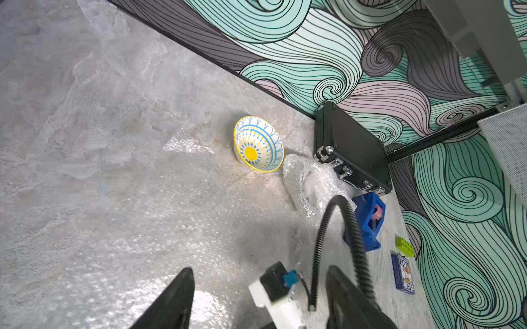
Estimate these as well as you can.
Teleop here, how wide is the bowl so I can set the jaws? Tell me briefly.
Close to 108mm.
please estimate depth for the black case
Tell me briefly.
Around 543mm.
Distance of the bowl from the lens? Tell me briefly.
Close to 438mm.
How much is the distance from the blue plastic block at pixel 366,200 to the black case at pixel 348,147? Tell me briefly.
That's roughly 149mm.
